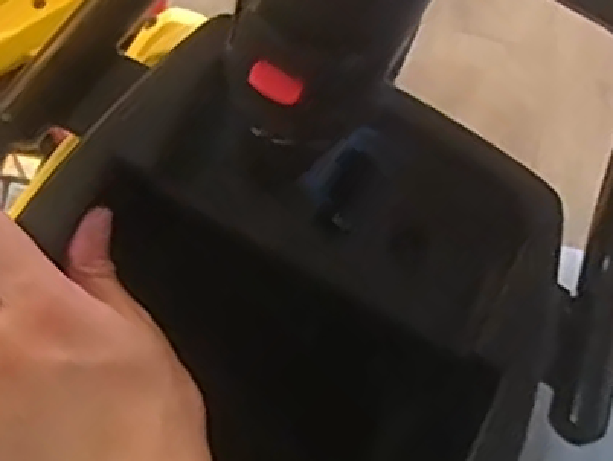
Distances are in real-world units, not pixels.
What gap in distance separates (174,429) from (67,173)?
0.111 m

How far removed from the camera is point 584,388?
404 millimetres

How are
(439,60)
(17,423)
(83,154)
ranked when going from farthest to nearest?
(439,60) > (83,154) > (17,423)

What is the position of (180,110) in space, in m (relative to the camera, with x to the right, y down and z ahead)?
(-0.052, -0.049, 0.360)

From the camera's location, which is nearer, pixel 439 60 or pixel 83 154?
pixel 83 154

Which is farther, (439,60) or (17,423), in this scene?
(439,60)

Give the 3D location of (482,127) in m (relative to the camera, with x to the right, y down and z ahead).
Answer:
(0.217, -0.128, 1.110)

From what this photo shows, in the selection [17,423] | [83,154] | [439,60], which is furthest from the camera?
[439,60]

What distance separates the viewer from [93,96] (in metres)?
0.480

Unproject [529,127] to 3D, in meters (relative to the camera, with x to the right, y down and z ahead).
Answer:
(0.273, -0.127, 1.103)

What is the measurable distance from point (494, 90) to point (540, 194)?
74.0 centimetres

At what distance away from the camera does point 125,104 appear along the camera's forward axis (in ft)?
1.161

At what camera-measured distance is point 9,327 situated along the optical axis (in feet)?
1.026

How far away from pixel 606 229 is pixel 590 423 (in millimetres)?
85

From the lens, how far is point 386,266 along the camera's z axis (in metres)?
0.388

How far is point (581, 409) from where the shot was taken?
401mm

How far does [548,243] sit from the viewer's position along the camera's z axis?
0.386 meters

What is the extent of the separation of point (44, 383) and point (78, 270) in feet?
0.176

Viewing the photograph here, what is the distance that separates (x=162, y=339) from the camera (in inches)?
13.78

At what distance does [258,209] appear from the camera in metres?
0.376

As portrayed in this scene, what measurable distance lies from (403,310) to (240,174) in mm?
91
